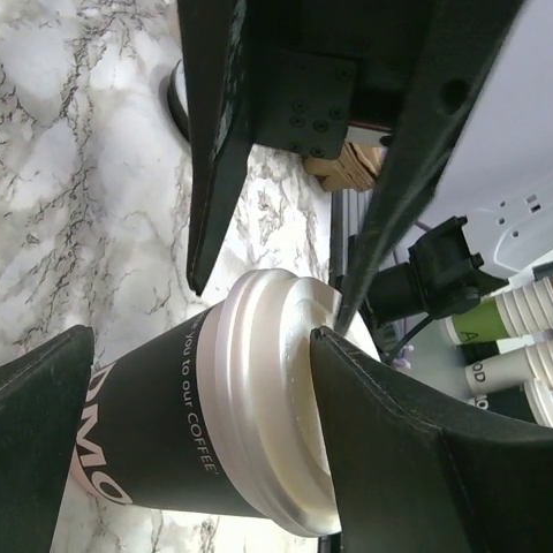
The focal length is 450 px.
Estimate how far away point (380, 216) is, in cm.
14.2
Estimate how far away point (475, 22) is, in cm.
11.5
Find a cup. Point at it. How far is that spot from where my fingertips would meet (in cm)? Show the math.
Where the fingertips would meet: at (199, 339), depth: about 14.9 cm
Cup: at (201, 423), depth: about 13.6 cm
Forward = object depth - fingertip depth = 13.6 - 14.9 = -1.3 cm
Right of the fingertips: about 0.1 cm
Down from the fingertips: about 2.4 cm
Distance = sqrt(forward^2 + right^2 + down^2) = sqrt((-1.3)^2 + 0.1^2 + 2.4^2) = 2.7 cm
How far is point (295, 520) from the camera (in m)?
0.125
